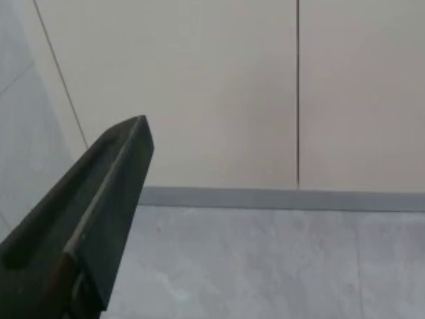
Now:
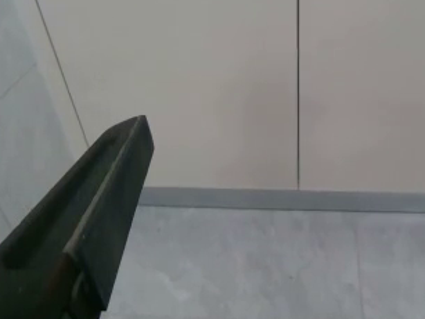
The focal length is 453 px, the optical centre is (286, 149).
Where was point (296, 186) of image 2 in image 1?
[297, 186]
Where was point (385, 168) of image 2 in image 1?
[385, 168]
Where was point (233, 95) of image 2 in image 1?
[232, 94]
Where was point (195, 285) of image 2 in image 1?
[195, 285]
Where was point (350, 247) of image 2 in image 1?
[350, 247]
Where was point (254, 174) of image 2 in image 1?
[253, 173]
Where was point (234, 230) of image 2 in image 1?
[234, 230]
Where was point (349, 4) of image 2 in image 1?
[349, 3]
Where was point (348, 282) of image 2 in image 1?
[348, 282]
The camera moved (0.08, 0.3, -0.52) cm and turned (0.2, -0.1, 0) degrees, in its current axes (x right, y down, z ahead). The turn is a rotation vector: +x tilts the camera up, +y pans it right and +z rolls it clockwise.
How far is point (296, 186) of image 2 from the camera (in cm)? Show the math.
Match in image 1: (297, 186)
Lens distortion: small
With the camera's turn undone = (297, 186) rotated by (-0.2, 0.1, 0) degrees = (298, 188)
Disparity in x = 298 - 296 = 2 px, too small to triangulate
Depth by eye ≈ 95.4 cm
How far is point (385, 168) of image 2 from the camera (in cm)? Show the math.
Match in image 1: (385, 168)
Lens distortion: small
With the camera's turn undone = (385, 168) rotated by (-0.2, 0.1, 0) degrees = (386, 170)
Disparity in y = 170 - 168 = 2 px, too small to triangulate
Depth by eye ≈ 90.8 cm
